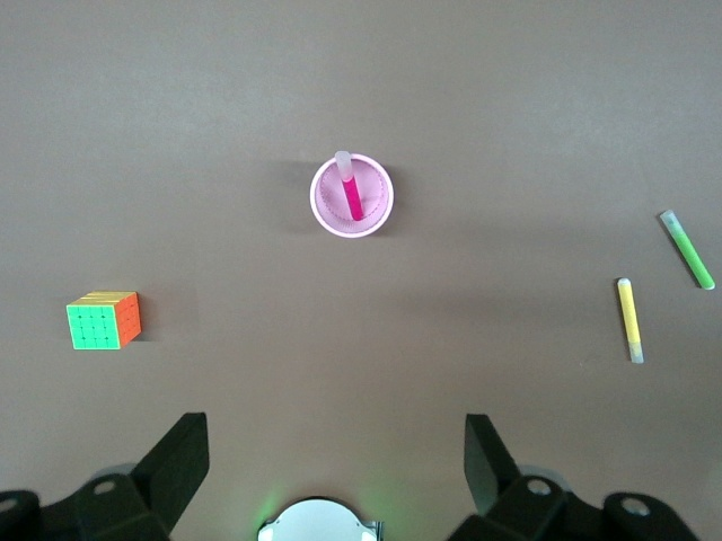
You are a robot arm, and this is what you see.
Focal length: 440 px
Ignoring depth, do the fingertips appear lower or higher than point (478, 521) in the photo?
higher
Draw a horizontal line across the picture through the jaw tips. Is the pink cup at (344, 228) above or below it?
above
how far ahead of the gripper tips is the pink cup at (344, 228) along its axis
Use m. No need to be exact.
0.36 m
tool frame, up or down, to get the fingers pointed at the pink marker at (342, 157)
up
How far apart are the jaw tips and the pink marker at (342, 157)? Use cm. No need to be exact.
34 cm
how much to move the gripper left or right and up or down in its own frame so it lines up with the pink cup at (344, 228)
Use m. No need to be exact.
0.01 m left; 0.09 m up
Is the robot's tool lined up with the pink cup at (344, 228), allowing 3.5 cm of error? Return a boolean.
false
